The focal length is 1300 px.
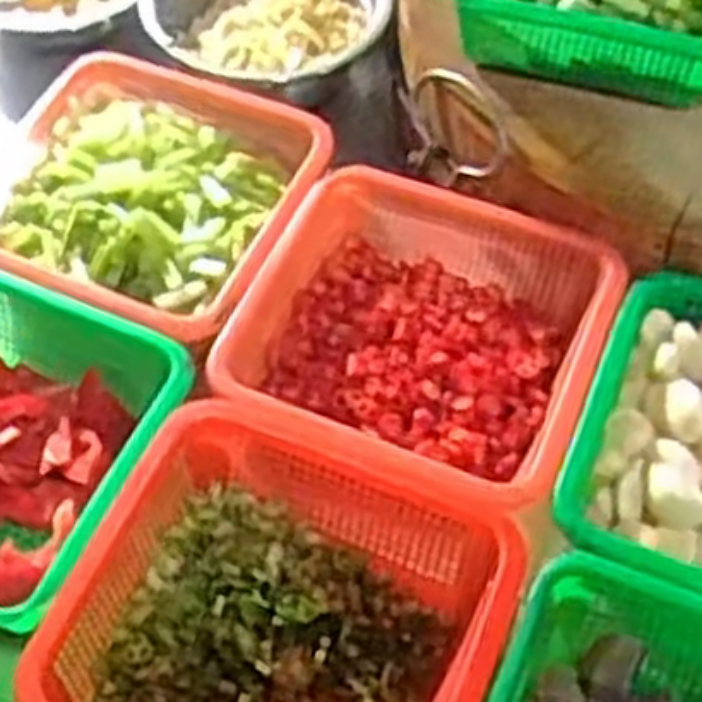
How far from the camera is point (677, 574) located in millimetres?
587

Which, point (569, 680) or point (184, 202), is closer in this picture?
point (569, 680)

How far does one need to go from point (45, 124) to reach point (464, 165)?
25.0 centimetres

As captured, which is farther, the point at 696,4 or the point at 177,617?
the point at 696,4

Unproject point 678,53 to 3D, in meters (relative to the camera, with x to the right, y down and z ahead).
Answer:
(0.167, -0.153, 0.681)

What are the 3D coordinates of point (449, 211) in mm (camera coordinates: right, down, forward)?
(53, -76, 715)

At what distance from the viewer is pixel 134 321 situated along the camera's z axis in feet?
2.14

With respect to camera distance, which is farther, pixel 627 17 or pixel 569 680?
pixel 627 17

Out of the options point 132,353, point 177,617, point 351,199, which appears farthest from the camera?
point 351,199

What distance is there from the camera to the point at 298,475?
2.083 feet

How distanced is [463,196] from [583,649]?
0.24 metres

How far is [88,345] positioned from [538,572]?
25.2 centimetres

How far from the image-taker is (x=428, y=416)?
67.3 cm

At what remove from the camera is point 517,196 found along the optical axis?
707 millimetres

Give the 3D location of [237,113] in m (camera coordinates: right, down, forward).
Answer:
(-0.067, -0.140, 0.758)

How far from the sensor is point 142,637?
591 mm

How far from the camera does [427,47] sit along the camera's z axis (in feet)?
2.39

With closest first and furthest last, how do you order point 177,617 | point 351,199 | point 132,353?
point 177,617 → point 132,353 → point 351,199

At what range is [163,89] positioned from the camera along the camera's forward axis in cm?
76.6

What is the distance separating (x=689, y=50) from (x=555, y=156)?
0.09 m

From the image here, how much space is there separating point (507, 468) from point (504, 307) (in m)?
0.09

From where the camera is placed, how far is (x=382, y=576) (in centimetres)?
63.0

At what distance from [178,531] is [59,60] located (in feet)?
1.19
